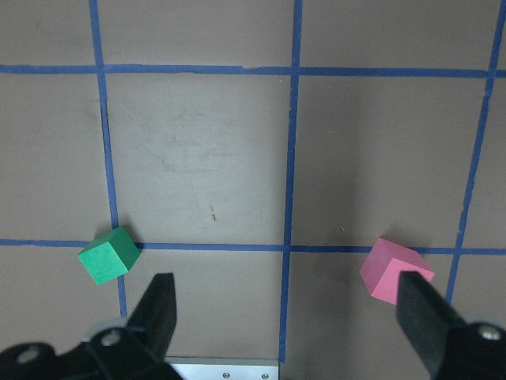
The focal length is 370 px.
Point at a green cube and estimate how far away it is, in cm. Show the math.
Location: (109, 256)
Endpoints: (88, 270), (132, 240)
Size in the image = sqrt((132 - 88)**2 + (270 - 240)**2) = 53 px
Real size ~ 6.6 cm
Depth = focal length * real size / size in the image = 370 * 6.6 / 53 = 46.1 cm
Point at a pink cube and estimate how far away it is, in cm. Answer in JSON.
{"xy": [389, 257], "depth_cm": 46.5}
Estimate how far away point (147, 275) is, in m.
0.532
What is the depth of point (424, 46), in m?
0.440
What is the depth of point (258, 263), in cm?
52.4
